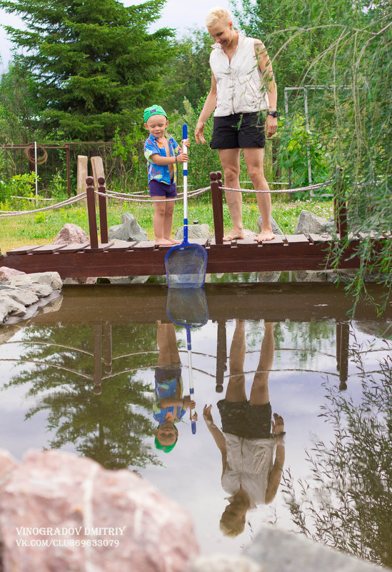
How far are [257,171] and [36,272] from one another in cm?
272

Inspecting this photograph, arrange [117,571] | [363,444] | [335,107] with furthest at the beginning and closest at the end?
[335,107], [363,444], [117,571]

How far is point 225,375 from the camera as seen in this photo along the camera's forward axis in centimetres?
374

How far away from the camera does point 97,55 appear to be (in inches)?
734

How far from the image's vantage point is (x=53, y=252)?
684 cm

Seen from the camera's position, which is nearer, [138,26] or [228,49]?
[228,49]

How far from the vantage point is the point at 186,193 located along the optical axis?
6316mm

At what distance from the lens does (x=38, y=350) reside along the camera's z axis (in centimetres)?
438

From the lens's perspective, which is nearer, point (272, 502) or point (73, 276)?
point (272, 502)

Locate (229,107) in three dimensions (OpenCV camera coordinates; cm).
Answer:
(31, -167, 583)

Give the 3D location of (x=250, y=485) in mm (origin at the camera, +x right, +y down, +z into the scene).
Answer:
(211, 776, 2422)

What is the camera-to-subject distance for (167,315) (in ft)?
17.7

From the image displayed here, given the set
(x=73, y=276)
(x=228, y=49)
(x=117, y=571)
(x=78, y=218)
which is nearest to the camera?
(x=117, y=571)

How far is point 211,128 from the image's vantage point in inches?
596

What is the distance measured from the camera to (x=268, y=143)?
14398mm

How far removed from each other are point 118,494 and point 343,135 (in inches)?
103

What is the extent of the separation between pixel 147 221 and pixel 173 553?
9.55 m

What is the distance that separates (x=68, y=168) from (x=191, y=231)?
7488mm

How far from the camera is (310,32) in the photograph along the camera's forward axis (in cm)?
318

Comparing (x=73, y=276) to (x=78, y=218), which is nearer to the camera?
(x=73, y=276)

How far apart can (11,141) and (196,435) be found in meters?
16.7

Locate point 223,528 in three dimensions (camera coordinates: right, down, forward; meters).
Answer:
(0.09, 0.83, 2.13)

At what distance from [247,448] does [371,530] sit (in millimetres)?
732
